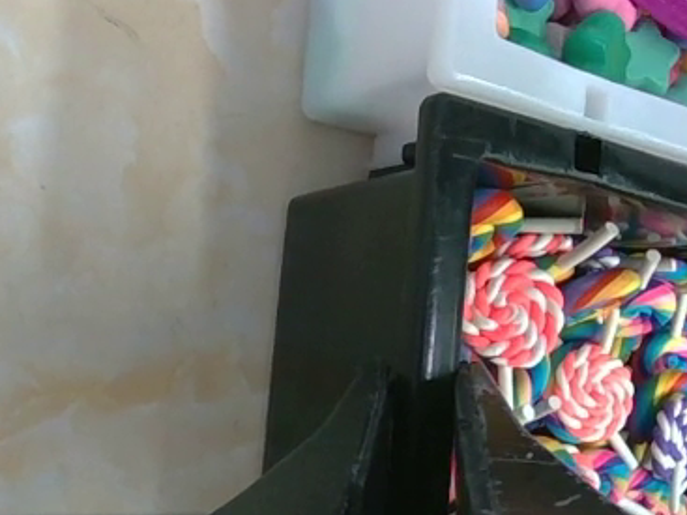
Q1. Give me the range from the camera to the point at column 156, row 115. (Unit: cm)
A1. Roughly 19.1 cm

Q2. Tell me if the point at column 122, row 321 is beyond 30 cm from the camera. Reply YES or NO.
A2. NO

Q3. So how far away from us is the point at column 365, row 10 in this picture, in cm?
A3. Roughly 16.9 cm

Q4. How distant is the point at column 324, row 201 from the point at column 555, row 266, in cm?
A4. Roughly 5.4 cm

